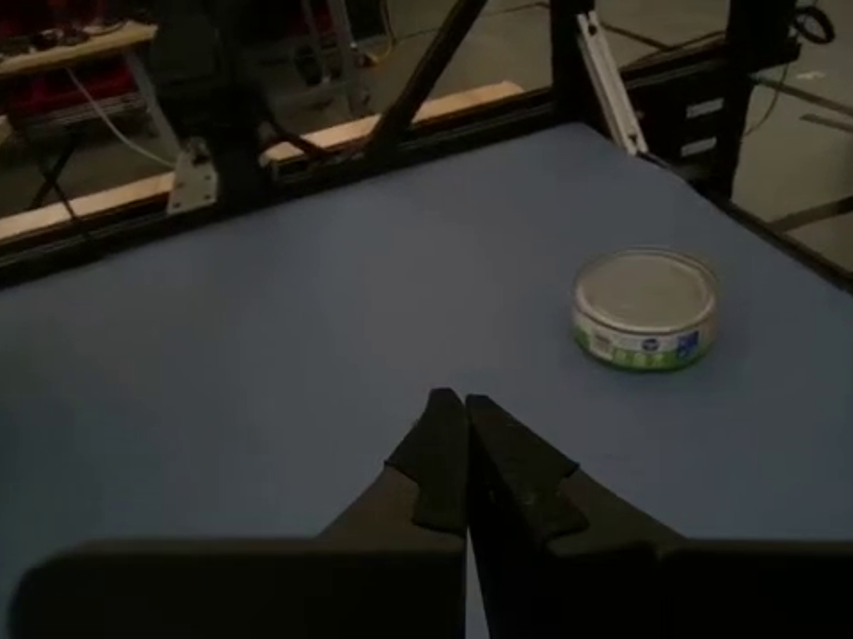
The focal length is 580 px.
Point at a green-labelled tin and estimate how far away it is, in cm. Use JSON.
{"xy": [644, 309], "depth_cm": 32.9}
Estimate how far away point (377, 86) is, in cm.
338.5
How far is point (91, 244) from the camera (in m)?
0.572
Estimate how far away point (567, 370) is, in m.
0.347
